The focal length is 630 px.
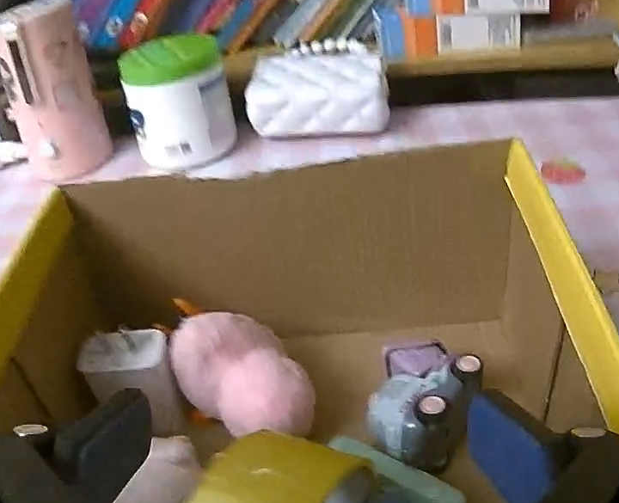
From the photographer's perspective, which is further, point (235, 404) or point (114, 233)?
point (114, 233)

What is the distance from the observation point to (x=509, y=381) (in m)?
0.313

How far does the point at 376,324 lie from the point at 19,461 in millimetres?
270

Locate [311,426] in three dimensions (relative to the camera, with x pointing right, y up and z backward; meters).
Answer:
(0.001, -0.082, -0.295)

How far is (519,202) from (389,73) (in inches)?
14.10

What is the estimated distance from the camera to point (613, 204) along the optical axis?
17.52 inches

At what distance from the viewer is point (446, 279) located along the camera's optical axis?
32.1 centimetres

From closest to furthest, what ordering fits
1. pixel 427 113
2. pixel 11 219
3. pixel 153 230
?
pixel 153 230
pixel 11 219
pixel 427 113

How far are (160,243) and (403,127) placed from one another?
31.6cm

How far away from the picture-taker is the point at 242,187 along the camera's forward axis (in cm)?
30.2

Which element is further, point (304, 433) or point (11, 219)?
point (11, 219)

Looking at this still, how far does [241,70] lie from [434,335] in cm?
36.8

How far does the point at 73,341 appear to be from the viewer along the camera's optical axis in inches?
12.10

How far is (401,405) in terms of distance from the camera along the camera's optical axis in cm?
27.5

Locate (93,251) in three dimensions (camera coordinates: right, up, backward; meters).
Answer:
(-0.115, 0.000, -0.331)

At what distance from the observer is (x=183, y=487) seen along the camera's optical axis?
240 mm

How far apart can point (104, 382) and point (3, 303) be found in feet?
0.237

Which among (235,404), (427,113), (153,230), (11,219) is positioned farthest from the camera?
(427,113)

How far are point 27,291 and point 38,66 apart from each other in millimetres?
322

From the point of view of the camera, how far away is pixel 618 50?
594 mm

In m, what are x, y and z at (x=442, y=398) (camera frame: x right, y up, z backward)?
(0.057, -0.064, -0.270)

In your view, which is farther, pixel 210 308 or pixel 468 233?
pixel 210 308

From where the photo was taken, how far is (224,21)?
65.3 cm
